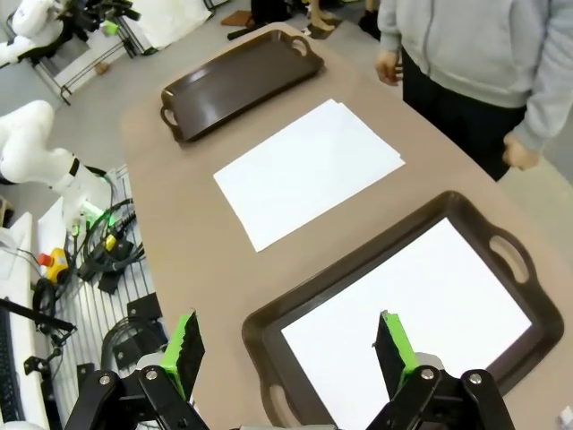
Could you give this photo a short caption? Robot gripper above a table with trays and paper
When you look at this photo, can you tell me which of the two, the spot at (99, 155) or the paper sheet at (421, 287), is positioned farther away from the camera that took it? spot at (99, 155)
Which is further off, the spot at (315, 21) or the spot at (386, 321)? spot at (315, 21)
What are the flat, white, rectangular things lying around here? Sheets of paper
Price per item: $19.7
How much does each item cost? $19.7
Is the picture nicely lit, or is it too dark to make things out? It is brightly lit, and the main objects are easy to make out.
